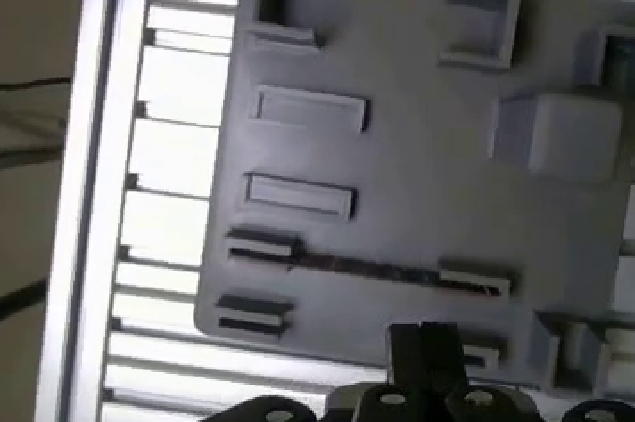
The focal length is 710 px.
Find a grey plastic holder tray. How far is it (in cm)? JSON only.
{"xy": [425, 150], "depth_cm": 36.8}
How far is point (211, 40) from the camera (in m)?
0.380
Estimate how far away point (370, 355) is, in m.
0.366
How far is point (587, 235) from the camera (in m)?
0.369
